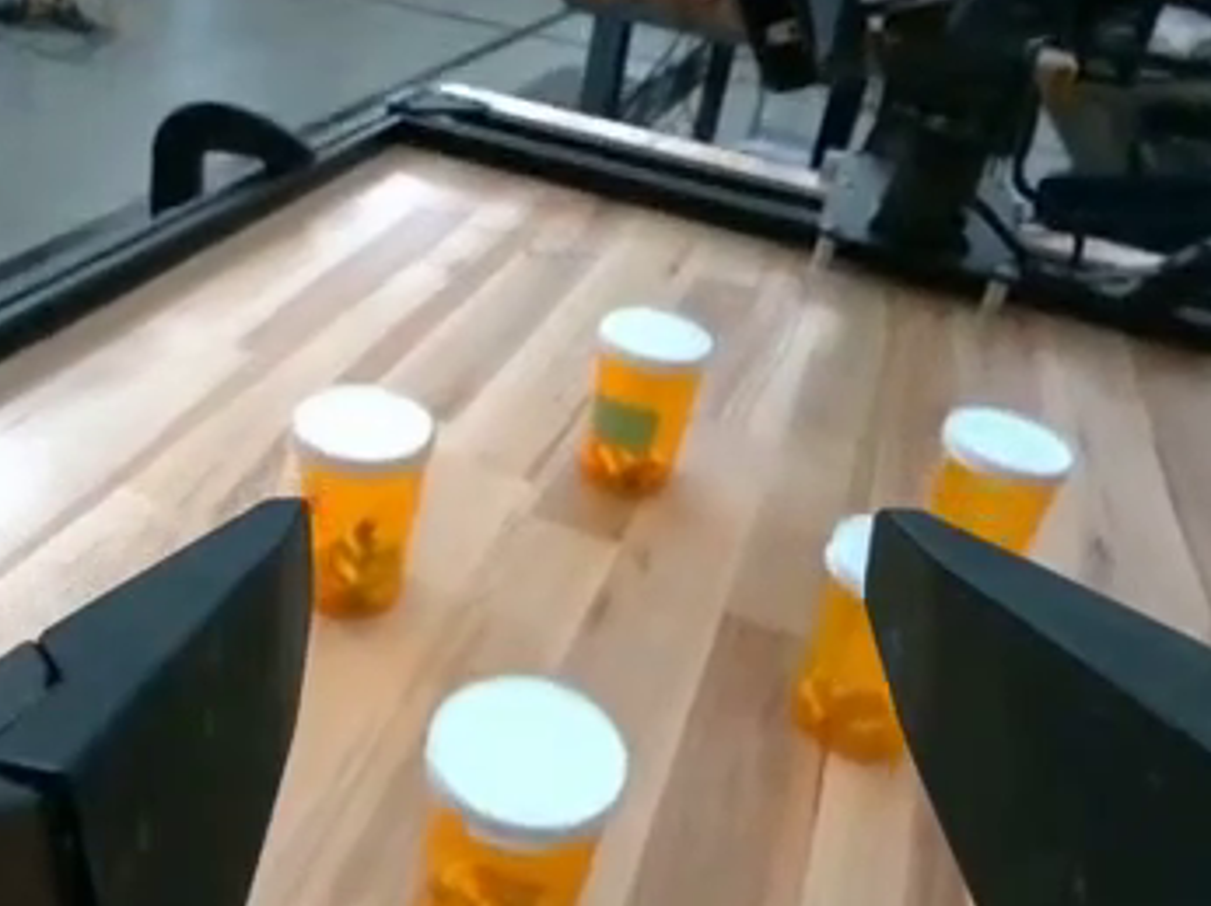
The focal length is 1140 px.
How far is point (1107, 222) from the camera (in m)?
2.057
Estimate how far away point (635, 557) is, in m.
0.426
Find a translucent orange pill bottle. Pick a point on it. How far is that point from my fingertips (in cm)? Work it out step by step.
Where the fingertips would meet: pixel (610, 567), depth ≈ 11.0 cm
Translucent orange pill bottle: pixel (523, 746), depth ≈ 25.1 cm
Ahead = object depth - fingertip depth = 25.1 - 11.0 = 14.1 cm
Right of the fingertips ≈ -0.6 cm
Down from the fingertips ≈ 6.5 cm
Distance = √(ahead² + right² + down²) = √(14.1² + (-0.6)² + 6.5²) = 15.5 cm
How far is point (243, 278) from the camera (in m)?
0.590
